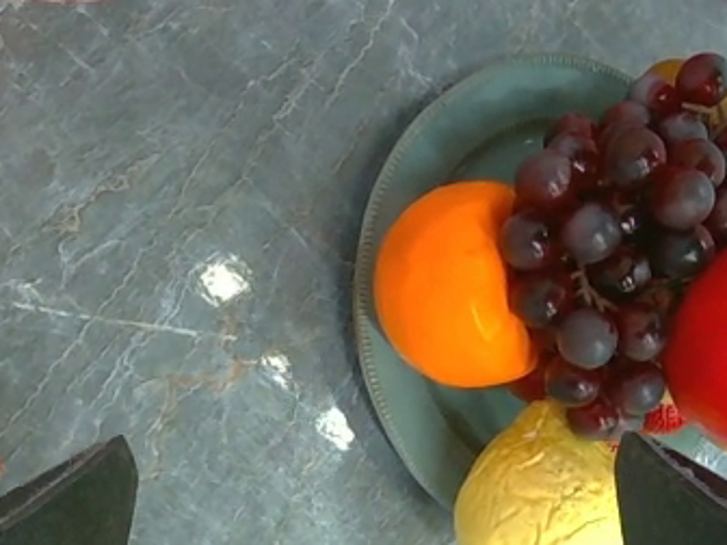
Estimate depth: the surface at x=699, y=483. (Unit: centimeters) 11.6
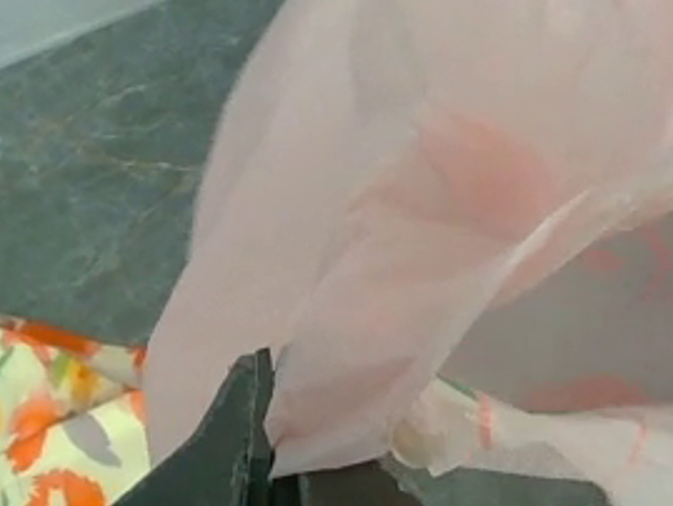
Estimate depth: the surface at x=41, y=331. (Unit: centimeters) 43.1
